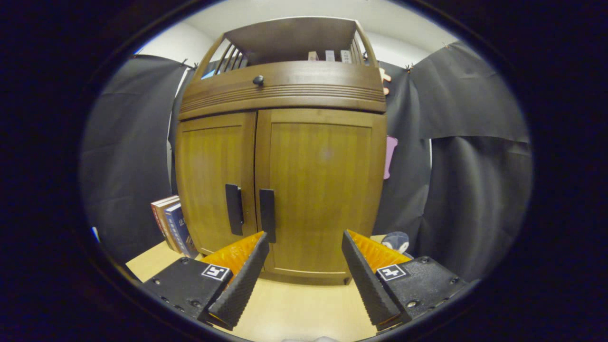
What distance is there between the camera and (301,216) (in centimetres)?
32.1

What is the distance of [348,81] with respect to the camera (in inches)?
10.20

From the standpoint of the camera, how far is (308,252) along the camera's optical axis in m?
0.34

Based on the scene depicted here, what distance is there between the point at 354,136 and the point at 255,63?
2.690 ft

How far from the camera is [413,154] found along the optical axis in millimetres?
788

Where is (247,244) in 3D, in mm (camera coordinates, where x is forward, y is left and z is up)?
(117, 52, -72)

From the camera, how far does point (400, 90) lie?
74.9 cm

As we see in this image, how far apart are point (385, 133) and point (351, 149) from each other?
0.277 ft

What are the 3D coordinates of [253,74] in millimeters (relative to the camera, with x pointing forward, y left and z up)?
(270, 121, 267)

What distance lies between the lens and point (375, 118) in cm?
26.7

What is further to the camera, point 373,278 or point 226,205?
point 226,205

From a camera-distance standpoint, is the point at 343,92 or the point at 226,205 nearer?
the point at 343,92

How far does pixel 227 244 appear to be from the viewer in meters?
0.36

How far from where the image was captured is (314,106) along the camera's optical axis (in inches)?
10.66

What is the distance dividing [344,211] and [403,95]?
102.5 centimetres

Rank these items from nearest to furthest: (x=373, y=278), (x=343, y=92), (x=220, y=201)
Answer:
1. (x=373, y=278)
2. (x=343, y=92)
3. (x=220, y=201)

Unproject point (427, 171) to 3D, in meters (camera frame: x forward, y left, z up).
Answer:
(0.769, -0.810, 0.025)

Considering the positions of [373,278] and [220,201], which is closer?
[373,278]

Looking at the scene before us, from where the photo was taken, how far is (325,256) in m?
0.34

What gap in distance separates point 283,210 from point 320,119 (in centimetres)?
22.9

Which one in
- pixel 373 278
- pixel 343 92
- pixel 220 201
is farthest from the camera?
pixel 220 201

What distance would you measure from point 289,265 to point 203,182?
34.9 cm

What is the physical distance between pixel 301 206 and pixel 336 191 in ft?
0.27
